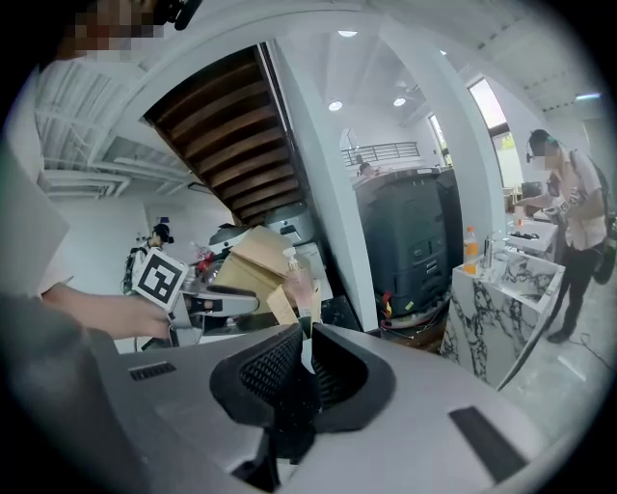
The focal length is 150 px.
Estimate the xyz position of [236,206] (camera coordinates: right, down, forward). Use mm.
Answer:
(-1198, -688, 2202)

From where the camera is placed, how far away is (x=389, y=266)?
87.0cm

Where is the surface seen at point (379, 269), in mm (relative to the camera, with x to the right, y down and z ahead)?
(481, 145, 940)

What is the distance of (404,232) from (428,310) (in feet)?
1.976

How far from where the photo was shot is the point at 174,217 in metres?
2.245

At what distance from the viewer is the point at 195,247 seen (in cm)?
102.2

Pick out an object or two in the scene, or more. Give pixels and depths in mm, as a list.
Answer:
- wooden staircase [227,135]: 1236 mm

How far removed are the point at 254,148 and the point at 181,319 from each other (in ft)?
6.207

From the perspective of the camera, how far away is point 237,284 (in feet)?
1.860

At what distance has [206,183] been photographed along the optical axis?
1.658 meters

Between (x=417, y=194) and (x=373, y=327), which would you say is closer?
(x=417, y=194)

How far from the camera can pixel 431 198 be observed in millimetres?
759

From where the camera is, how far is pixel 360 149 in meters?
4.663

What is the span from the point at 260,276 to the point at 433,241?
1.046 metres

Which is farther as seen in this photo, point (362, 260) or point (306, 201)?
point (306, 201)

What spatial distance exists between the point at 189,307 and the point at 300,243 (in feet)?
4.486

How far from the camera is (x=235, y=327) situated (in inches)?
21.83

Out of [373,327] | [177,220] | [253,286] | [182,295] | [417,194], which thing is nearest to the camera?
[182,295]
